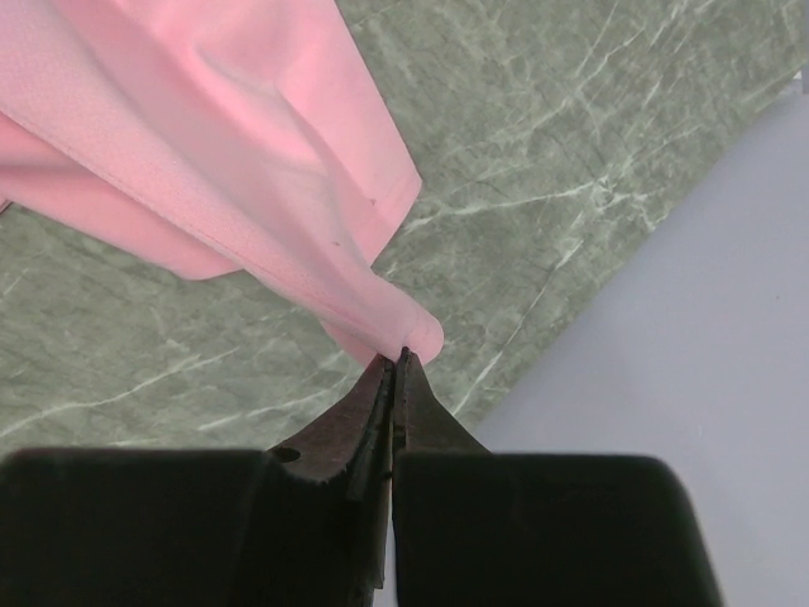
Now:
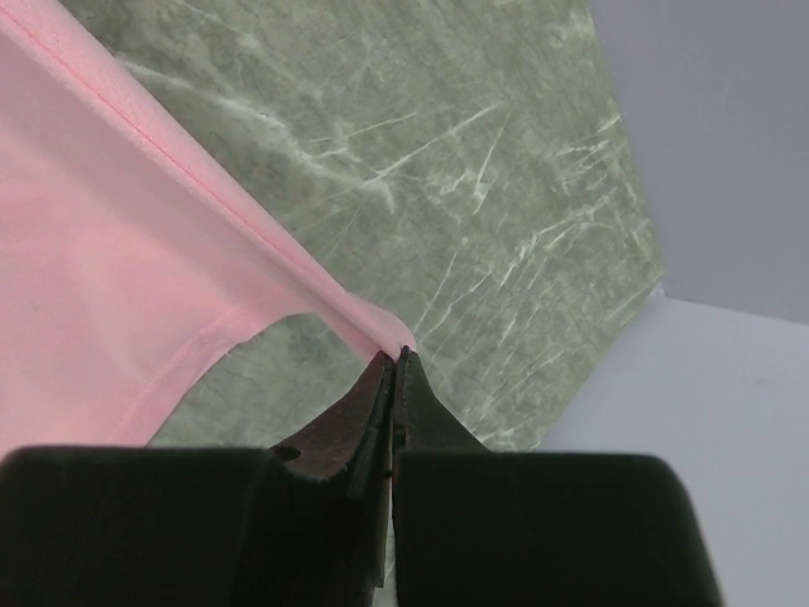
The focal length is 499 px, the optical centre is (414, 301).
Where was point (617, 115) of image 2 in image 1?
out of view
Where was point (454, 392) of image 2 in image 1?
[602, 144]
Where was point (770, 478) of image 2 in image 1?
out of view
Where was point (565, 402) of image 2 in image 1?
[693, 181]
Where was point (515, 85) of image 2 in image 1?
out of view
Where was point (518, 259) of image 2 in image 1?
[669, 19]
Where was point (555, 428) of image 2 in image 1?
[681, 207]
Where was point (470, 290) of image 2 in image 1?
[625, 43]
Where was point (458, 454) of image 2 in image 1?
on the gripper
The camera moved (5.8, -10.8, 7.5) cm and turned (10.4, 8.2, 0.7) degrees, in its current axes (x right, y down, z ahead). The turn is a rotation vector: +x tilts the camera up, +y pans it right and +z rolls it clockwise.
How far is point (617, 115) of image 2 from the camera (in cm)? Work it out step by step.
Same point in image 1: out of view, so can't triangulate
Depth by eye ~ 36.3 cm
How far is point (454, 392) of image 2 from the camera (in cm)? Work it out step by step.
Same point in image 1: (602, 144)
Lens distortion: small
With the camera's turn undone = (602, 144) rotated by (-10.4, -8.2, -0.7) degrees = (517, 242)
Shift in y = 242 - 392 = -150 px
Pixels from centre = 242 - 301 = -59 px
Depth = (focal length * move down - pixels from centre * move ahead) / shift = (499 * (-10.8) - (-59) * 7.5) / (-150) = (-5389.2 - (-442.5)) / (-150) = -4946.7 / (-150) = 33.0 cm
